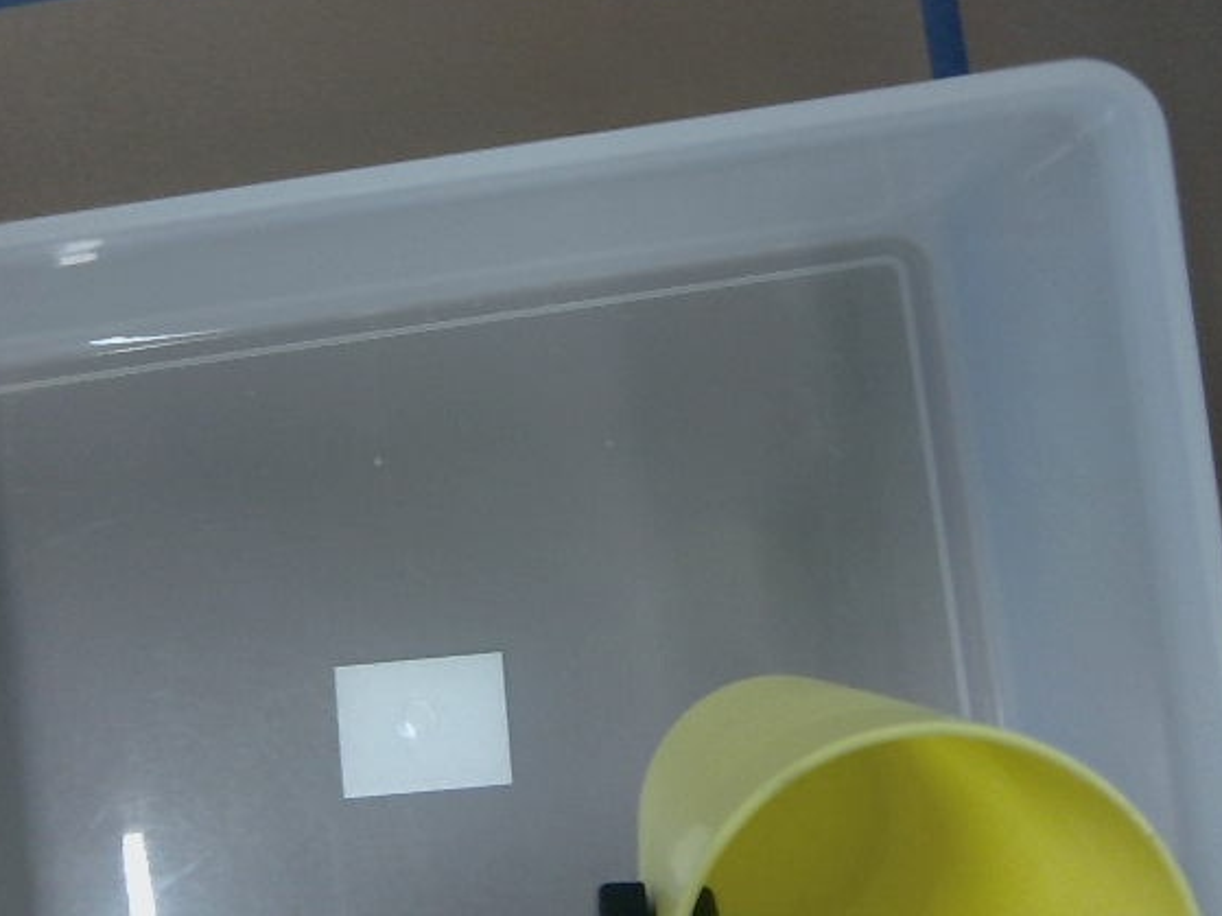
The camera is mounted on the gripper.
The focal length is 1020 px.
Out of the label and the cup, closest to the camera is the cup.
The real width of the label is roughly 44 millimeters.
